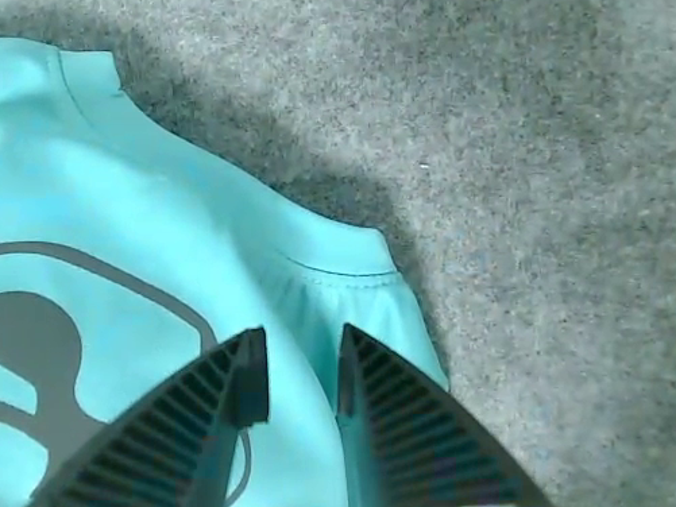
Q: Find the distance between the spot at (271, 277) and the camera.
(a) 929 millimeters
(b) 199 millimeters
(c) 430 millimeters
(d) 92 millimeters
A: (b) 199 millimeters
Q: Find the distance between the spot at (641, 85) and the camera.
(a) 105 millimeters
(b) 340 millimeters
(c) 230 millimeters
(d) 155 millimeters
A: (c) 230 millimeters
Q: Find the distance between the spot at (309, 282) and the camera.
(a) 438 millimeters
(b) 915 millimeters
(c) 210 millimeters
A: (c) 210 millimeters
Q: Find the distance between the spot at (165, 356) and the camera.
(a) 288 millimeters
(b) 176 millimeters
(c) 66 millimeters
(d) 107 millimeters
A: (b) 176 millimeters
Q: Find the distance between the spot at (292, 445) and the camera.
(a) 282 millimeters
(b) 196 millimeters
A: (b) 196 millimeters
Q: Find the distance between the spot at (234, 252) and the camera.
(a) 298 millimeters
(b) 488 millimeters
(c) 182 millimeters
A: (c) 182 millimeters
